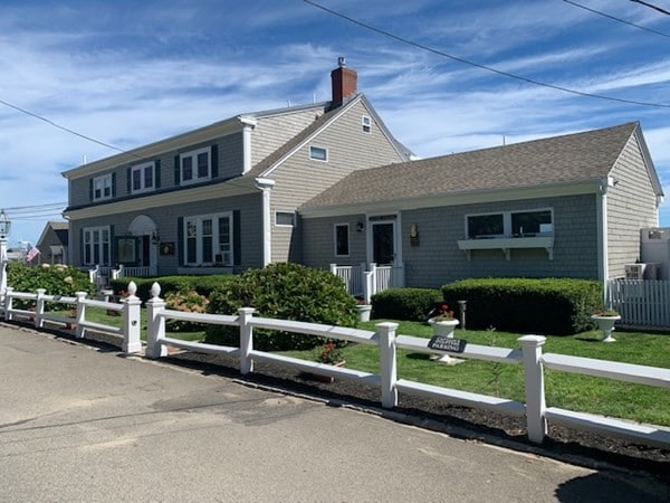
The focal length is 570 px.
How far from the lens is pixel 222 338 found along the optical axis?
10.4m

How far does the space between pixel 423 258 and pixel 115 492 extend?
1337 cm

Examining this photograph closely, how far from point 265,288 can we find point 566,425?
6376mm

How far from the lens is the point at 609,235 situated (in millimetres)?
13594

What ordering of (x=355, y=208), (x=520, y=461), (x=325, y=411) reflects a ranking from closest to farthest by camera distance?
(x=520, y=461)
(x=325, y=411)
(x=355, y=208)

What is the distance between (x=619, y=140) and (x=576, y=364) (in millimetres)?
12116

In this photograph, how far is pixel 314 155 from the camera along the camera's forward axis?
2191cm

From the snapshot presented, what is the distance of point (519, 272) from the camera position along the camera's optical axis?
48.1ft

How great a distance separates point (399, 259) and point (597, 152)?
6181mm

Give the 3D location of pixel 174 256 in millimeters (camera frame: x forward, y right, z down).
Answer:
(23344, -6522, 205)

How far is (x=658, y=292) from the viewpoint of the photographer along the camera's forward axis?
40.5ft

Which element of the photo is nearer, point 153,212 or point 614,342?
point 614,342

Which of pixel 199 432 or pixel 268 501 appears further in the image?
pixel 199 432

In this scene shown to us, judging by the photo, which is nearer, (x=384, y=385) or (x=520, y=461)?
(x=520, y=461)

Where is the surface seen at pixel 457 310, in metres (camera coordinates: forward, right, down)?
(13.27, 2.83, 1.36)

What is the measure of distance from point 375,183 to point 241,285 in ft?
33.4

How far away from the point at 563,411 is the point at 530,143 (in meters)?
14.2

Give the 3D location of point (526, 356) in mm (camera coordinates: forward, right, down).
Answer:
(5352, 1787, 974)

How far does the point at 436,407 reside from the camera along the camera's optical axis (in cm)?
643

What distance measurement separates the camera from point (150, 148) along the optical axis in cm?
2455

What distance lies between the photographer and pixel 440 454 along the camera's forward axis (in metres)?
5.00

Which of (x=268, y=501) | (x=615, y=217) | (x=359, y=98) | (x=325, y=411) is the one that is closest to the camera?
(x=268, y=501)

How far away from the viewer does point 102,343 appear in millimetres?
11648
